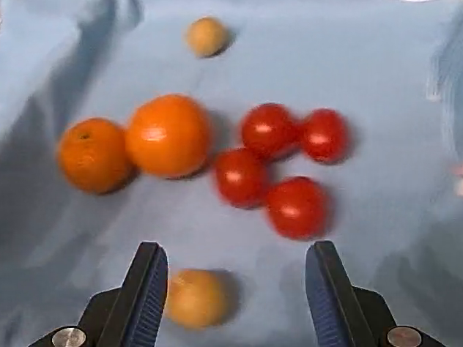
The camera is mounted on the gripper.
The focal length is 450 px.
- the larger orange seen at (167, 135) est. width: 4.5 centimetres.
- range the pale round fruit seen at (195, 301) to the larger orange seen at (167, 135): 8.5 centimetres.
